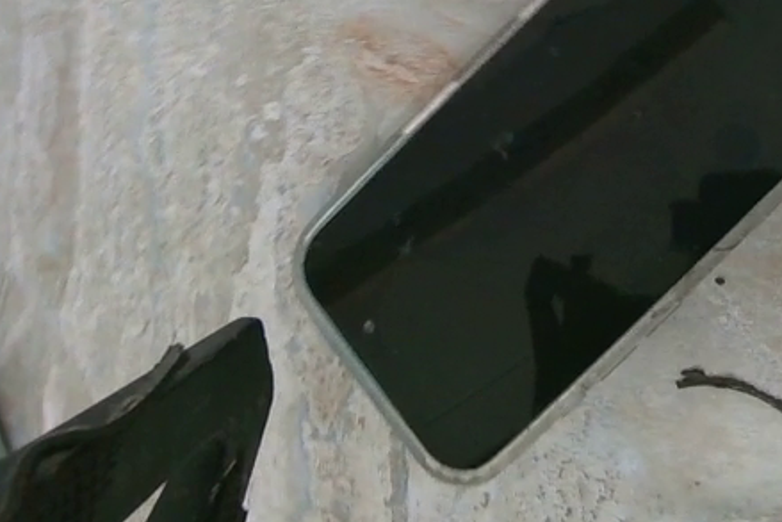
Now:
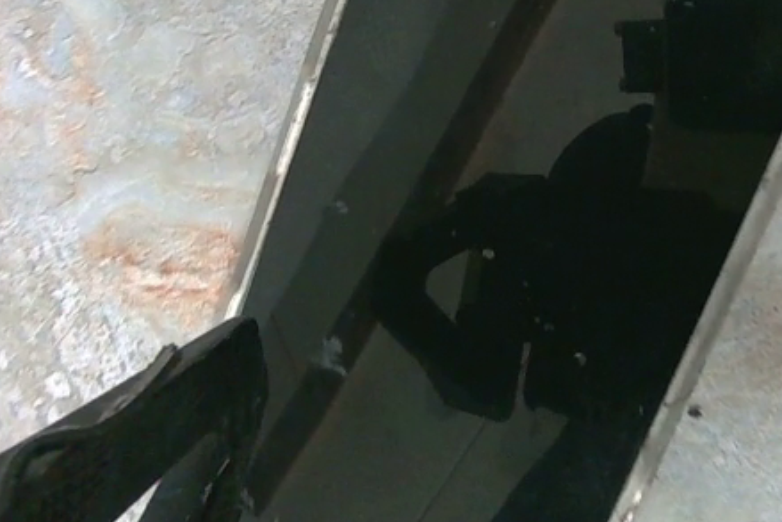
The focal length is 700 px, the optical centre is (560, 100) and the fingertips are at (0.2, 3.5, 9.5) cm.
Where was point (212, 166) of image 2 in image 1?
[460, 6]
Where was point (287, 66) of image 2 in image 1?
out of view
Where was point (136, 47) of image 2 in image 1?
out of view
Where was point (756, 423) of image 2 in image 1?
[759, 302]
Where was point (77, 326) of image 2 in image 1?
[307, 76]
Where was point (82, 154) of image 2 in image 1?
out of view
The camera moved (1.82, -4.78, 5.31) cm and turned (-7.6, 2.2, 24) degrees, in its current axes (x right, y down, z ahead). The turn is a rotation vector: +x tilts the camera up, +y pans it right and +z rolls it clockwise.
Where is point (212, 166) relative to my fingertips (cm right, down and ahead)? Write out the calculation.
Match in image 1: (460, 6)
Lens distortion: small
Without the rotation = (460, 6) rotated by (7.6, -2.2, -24) degrees = (380, -32)
Parallax in y = -32 - 166 = -198 px
Pixels from centre = -32 - 100 = -132 px
Depth = (focal length * move down - pixels from centre * move ahead) / parallax = (700 * (-4.78) - (-132) * 5.31) / (-198) = (-3346 - (-700.92)) / (-198) = -2645.08 / (-198) = 13.4 cm
Right of the camera = (x - centre x) * depth / focal length = (212 - 560) * 13.4 / 700 = -6.7 cm
Down from the camera = (y - centre y) * depth / focal length = (166 - 100) * 13.4 / 700 = 1.3 cm
Offset = (right, down, depth) - fingertips = (-6.7, 1.3, 13.4) - (0.2, 3.5, 9.5) = (-6.9, -2.2, 3.9) cm
Would closing now pinch that exact spot? no
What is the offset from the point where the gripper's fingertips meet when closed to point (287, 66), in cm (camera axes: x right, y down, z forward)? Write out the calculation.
Match in image 1: out of view, so can't triangulate
Depth by eye ~ 12.7 cm
Right of the camera = (x - centre x) * depth / focal length = (287 - 560) * 12.7 / 700 = -5.0 cm
Down from the camera = (y - centre y) * depth / focal length = (66 - 100) * 12.7 / 700 = -0.6 cm
Offset = (right, down, depth) - fingertips = (-5.0, -0.6, 12.7) - (0.2, 3.5, 9.5) = (-5.2, -4.1, 3.2) cm
Would closing now pinch that exact spot? no
